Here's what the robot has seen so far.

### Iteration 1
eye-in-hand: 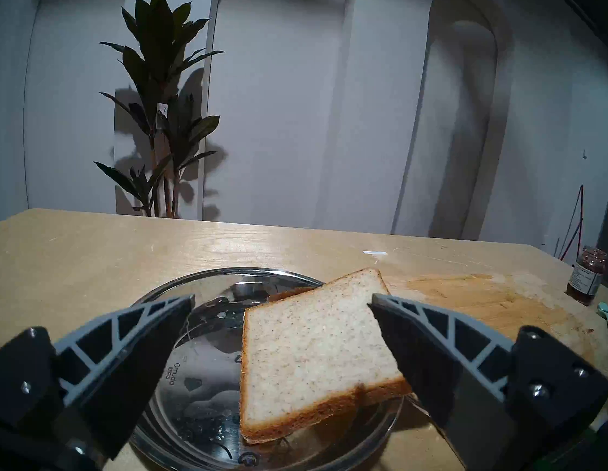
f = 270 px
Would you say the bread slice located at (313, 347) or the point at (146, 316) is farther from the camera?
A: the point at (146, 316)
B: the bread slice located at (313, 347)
B

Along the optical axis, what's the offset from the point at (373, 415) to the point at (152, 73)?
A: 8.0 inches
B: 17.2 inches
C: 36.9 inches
C


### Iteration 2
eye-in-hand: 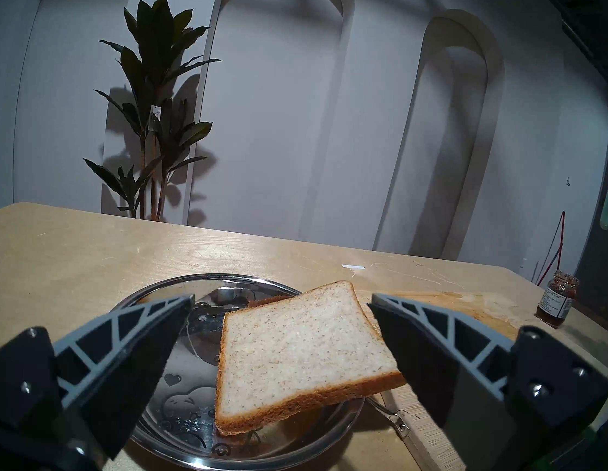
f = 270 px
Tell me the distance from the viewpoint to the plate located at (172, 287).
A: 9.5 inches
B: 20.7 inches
A

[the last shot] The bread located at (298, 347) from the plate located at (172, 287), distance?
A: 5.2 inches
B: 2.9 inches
A


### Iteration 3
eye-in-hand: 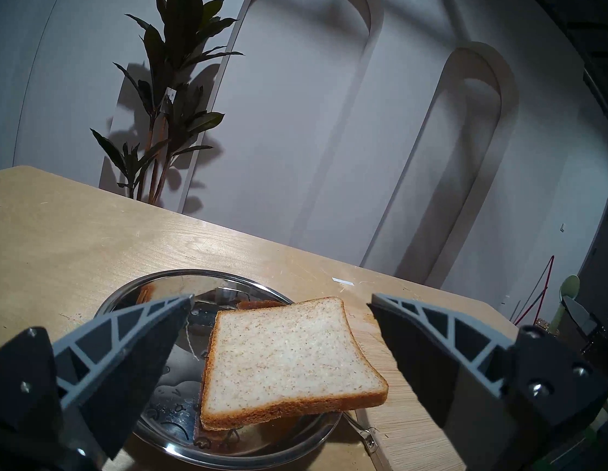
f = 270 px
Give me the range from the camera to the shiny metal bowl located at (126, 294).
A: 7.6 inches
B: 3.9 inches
A

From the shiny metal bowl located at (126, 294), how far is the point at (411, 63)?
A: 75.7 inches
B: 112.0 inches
A


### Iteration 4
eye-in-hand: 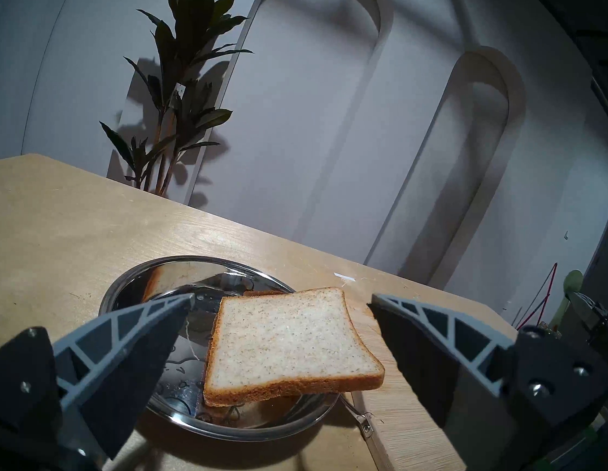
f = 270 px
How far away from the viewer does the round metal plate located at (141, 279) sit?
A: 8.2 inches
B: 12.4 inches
A

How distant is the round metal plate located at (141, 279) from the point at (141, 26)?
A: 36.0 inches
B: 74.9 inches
B


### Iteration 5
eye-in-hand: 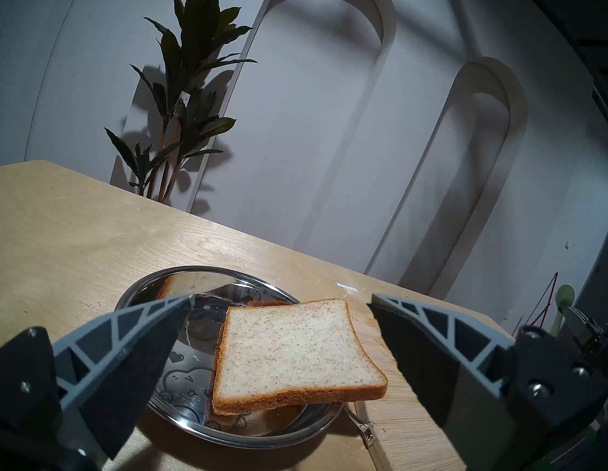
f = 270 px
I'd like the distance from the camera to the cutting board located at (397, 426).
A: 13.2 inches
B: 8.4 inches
B

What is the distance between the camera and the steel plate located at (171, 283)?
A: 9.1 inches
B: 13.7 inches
A

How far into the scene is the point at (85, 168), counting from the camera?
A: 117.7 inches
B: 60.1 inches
B

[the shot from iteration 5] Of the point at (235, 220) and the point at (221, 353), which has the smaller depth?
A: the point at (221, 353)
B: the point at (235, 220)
A

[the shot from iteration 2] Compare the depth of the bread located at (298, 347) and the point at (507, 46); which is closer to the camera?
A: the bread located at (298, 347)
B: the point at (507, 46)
A

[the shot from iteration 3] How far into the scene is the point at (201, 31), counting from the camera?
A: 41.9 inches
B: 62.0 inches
A

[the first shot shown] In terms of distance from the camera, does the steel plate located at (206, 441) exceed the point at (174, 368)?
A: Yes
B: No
B

